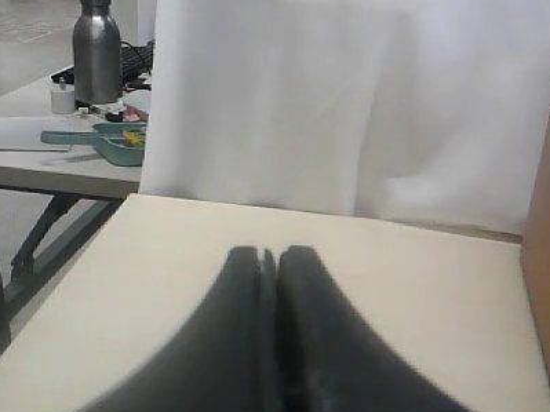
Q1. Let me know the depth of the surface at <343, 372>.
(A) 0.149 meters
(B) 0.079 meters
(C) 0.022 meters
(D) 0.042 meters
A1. (B) 0.079 meters

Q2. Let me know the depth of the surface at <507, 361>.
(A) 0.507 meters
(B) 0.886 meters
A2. (A) 0.507 meters

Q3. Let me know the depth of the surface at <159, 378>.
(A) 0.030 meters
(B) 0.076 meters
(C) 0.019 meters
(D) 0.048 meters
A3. (B) 0.076 meters

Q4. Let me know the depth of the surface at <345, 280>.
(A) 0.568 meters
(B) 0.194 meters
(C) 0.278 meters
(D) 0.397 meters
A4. (A) 0.568 meters

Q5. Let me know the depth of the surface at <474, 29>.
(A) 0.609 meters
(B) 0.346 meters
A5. (A) 0.609 meters

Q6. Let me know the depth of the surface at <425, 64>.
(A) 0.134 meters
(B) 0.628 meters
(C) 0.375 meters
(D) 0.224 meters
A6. (B) 0.628 meters

